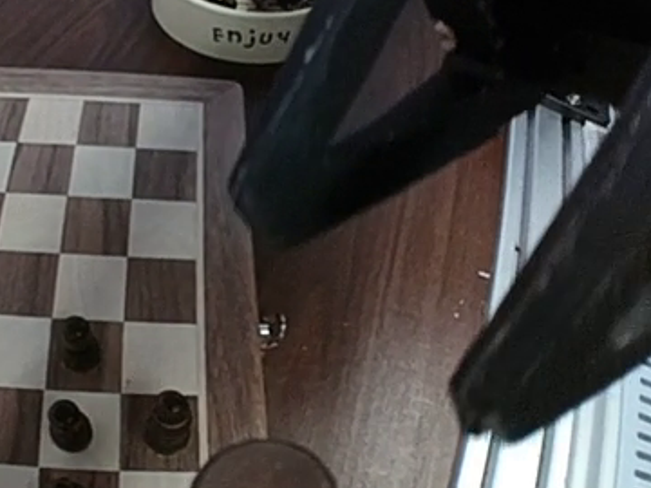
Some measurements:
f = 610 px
Let me know the depth of the metal rail at pixel <561, 465>. -> about 10.7 inches
Let me know the depth of the cream cat bowl at pixel <214, 31>. -> about 13.6 inches
Let me know the depth of the spot at <472, 396>. -> about 2.2 inches
Let me know the depth of the spot at <145, 261>. -> about 9.9 inches
Let me know the depth of the spot at <230, 226>. -> about 10.7 inches
Let me know the depth of the spot at <480, 197>. -> about 13.9 inches
